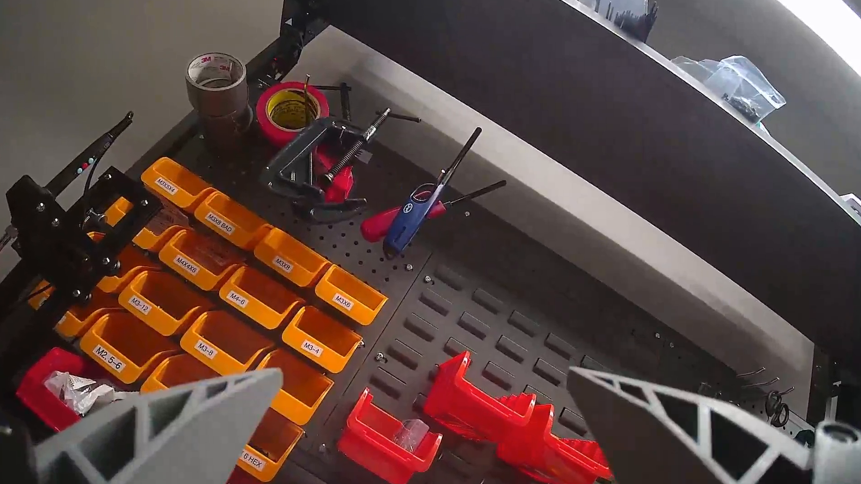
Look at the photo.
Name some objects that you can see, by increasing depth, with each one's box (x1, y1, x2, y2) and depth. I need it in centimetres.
red plastic bin: [16, 347, 108, 431], 39.8 cm
red plastic bin: [423, 352, 535, 442], 52.4 cm
orange plastic bin: [80, 312, 178, 384], 53.9 cm
orange plastic bin: [181, 310, 272, 376], 57.5 cm
orange plastic bin: [118, 270, 211, 336], 58.0 cm
clear plastic bag: [673, 55, 786, 124], 60.1 cm
blue screwdriver: [383, 127, 482, 259], 64.1 cm
red tape roll: [256, 82, 330, 148], 71.2 cm

